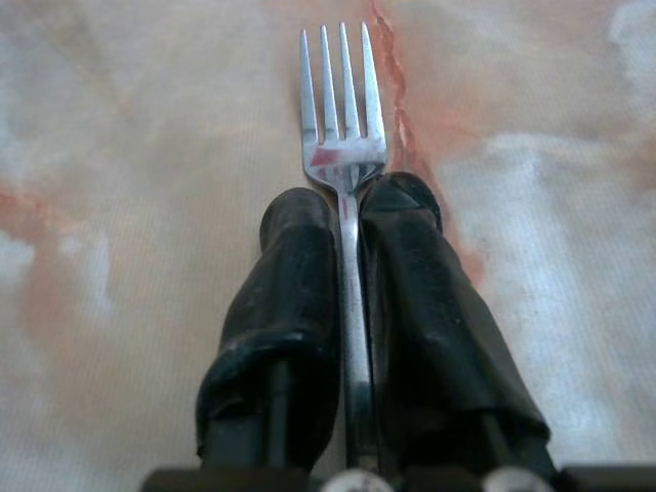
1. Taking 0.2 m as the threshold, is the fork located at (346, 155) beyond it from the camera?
no
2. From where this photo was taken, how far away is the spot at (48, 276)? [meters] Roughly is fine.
0.11 m
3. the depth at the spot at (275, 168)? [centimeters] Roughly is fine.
12 cm
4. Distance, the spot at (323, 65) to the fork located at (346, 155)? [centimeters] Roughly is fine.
4 cm
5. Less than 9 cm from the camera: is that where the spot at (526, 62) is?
no
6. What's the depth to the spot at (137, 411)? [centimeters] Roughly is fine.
9 cm
